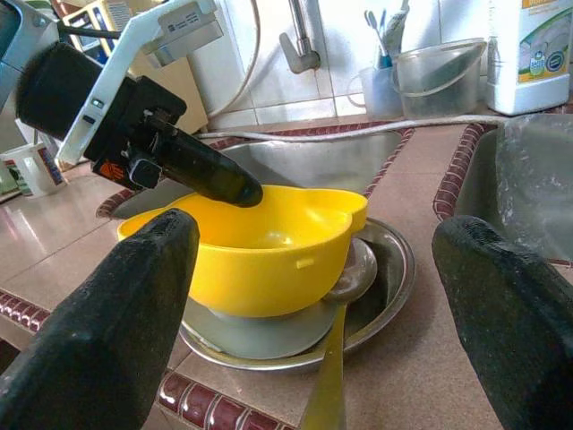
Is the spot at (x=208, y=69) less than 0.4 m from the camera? Nope
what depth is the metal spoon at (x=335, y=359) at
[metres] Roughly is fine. 0.15 m
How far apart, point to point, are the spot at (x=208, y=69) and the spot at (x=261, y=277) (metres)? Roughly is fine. 0.70 m
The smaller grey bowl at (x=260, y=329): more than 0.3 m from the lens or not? Nope
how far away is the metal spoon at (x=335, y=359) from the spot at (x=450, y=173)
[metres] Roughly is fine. 0.26 m
